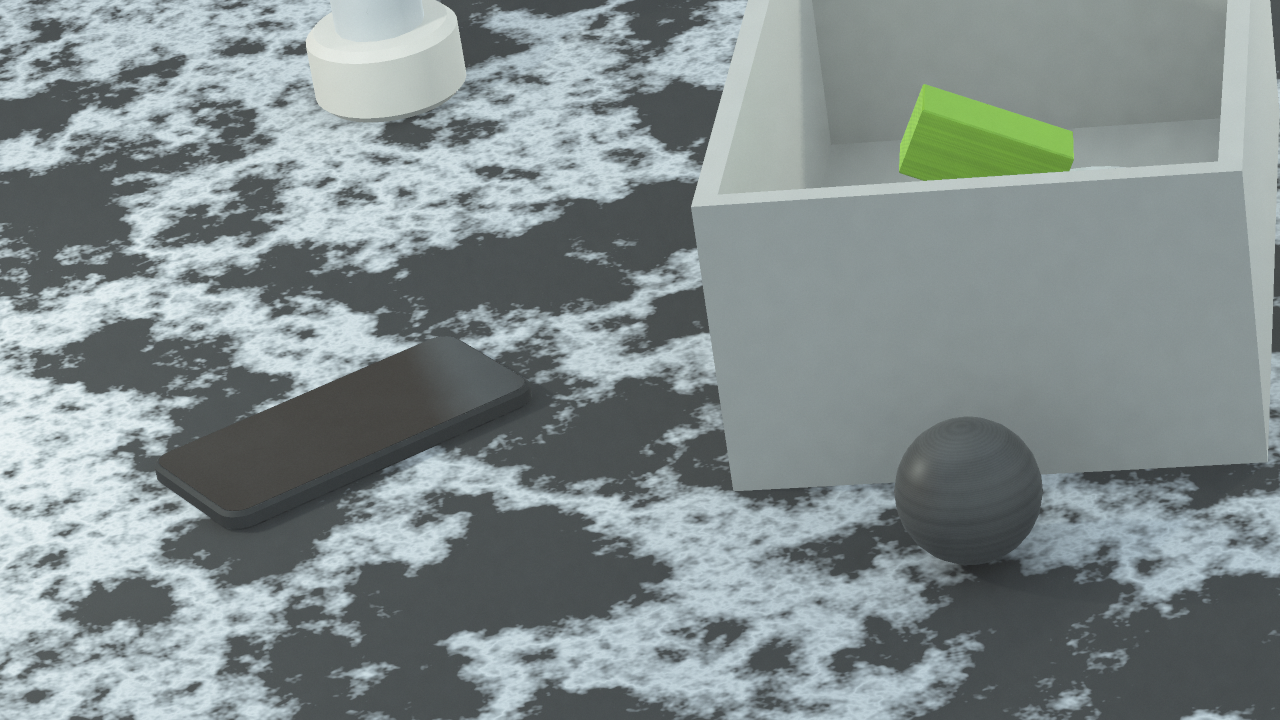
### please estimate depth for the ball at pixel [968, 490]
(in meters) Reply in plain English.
From where the picture was taken, the ball at pixel [968, 490] is about 1.65 m away.

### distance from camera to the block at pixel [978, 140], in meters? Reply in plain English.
Measured from the camera, the block at pixel [978, 140] is 1.74 m away.

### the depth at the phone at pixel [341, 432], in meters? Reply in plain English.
The range from the camera to the phone at pixel [341, 432] is 1.83 m.

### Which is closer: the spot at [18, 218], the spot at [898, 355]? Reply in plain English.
Depth-wise, of the spot at [18, 218] and the spot at [898, 355], the nearer is the spot at [898, 355].

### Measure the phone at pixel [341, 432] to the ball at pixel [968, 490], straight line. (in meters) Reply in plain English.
distance from the phone at pixel [341, 432] to the ball at pixel [968, 490] is roughly 0.29 m

